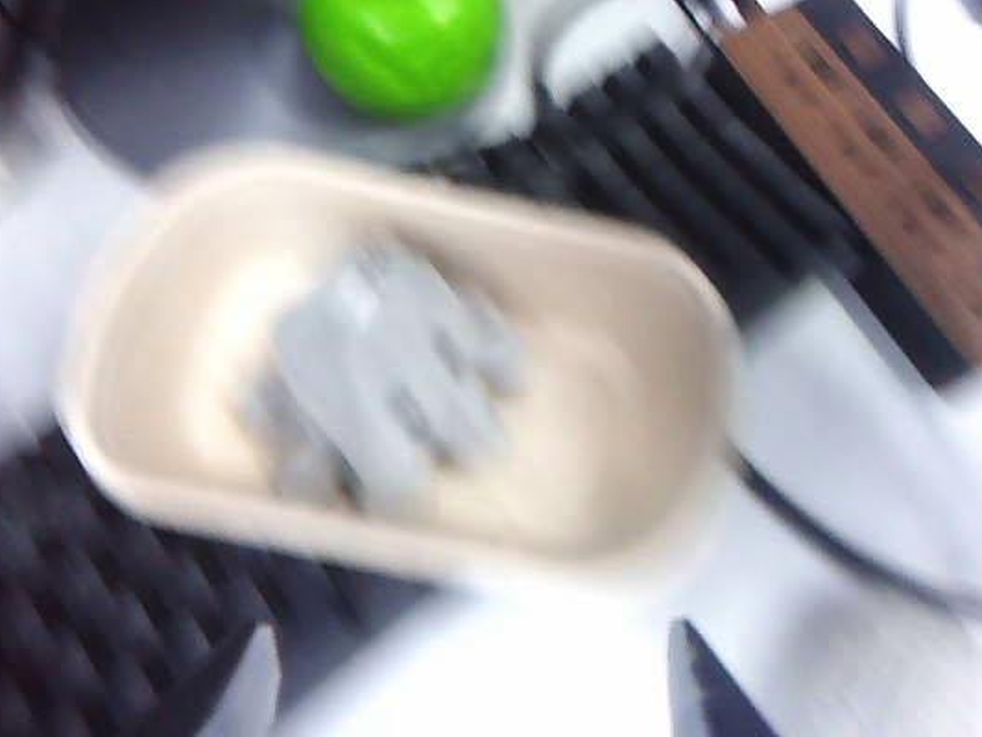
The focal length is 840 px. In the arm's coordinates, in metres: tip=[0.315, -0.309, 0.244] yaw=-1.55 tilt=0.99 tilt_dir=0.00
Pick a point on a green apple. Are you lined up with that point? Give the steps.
Green apple: at (399, 6)
Spot straight below the gripper: (491, 703)
Offset right in the image ≈ -0.044 m
Offset up in the image ≈ 0.224 m
Image right, in the arm's axes = (cos(yaw), sin(yaw)) = (cos(-1.55), sin(-1.55)) = (0.021, -1.000)
Image up, in the arm's axes = (-sin(yaw), cos(yaw)) = (1.000, 0.021)
Move = offset right * image right + offset up * image up = -0.044 * (0.021, -1.000) + 0.224 * (1.000, 0.021) = (0.223, 0.049) m
Target = tip + move = (0.315, -0.309) + (0.223, 0.049) = (0.538, -0.260) m
Distance to move = sqrt(0.223^2 + 0.049^2) = 0.228 m
Lined up (within 0.02 m)? 0.228 >= 0.02, so no
